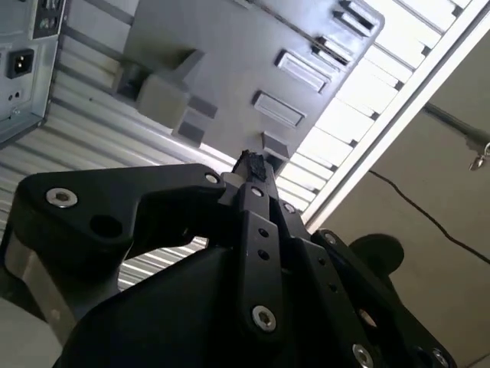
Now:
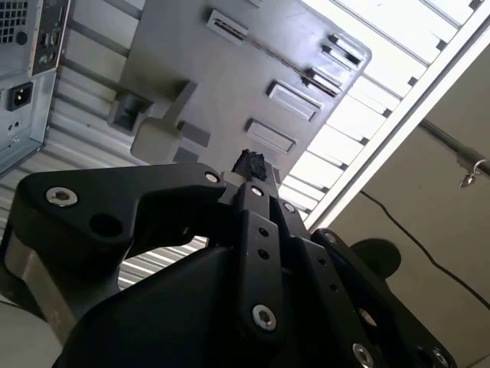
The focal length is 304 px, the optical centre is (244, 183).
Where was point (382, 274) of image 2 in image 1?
[384, 269]
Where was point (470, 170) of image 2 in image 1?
[480, 152]
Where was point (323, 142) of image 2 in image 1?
[332, 117]
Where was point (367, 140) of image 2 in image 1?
[378, 115]
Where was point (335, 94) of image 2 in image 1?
[347, 62]
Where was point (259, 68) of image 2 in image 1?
[267, 36]
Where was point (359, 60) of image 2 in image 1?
[372, 25]
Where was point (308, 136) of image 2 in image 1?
[317, 109]
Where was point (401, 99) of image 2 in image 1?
[414, 70]
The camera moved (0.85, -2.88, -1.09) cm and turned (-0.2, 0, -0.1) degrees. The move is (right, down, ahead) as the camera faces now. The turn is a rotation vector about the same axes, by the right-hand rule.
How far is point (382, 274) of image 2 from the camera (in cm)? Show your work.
Match in image 1: (384, 269)
Lens distortion: small
With the camera's turn undone = (384, 269) rotated by (0.2, 0, 0.1) degrees = (384, 268)
Shift in y = 268 - 274 = -6 px, too small to triangulate
Depth ≈ 157.1 cm
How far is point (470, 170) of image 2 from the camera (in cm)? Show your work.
Match in image 1: (480, 152)
Lens distortion: small
With the camera's turn undone = (480, 152) rotated by (0.2, 0, 0.1) degrees = (480, 151)
Shift in y = 151 - 170 = -19 px
Pixels from centre = 151 - 183 = -32 px
Depth = (focal length × move down - pixels from centre × move ahead) / shift = (304 × (-2.88) - (-32) × (-1.09)) / (-19) = (-875.52 - 34.88) / (-19) = -910.4 / (-19) = 47.9 cm
